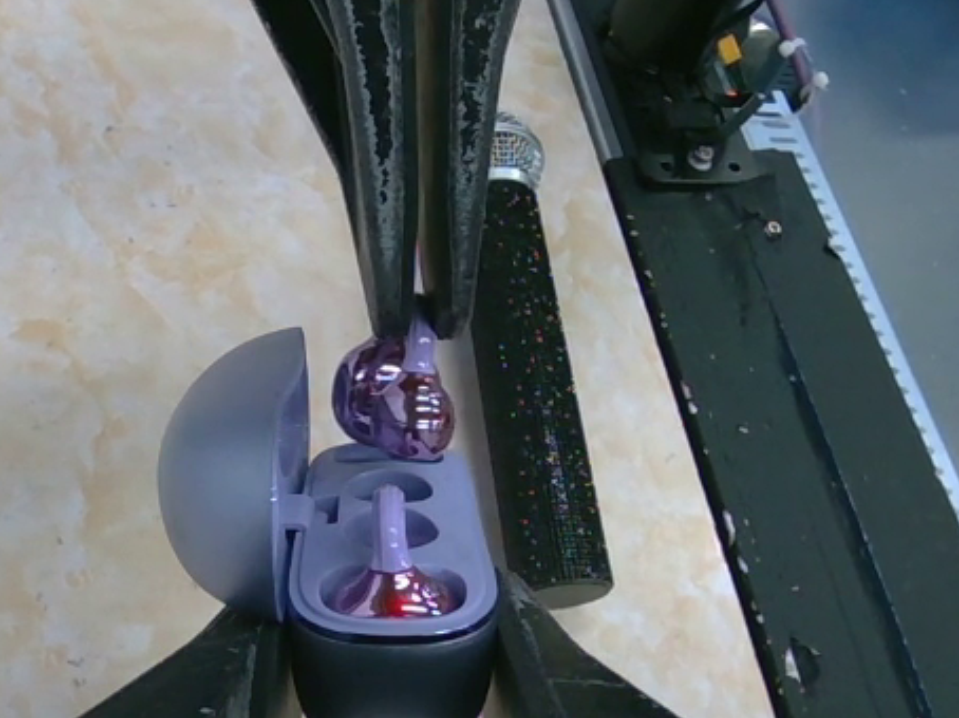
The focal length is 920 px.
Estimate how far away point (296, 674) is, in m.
0.116
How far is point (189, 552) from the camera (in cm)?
11.1
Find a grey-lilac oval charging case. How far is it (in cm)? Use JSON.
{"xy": [265, 514], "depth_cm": 10.8}
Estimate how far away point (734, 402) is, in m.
0.425
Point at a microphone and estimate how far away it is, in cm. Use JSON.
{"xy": [550, 524], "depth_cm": 34.4}
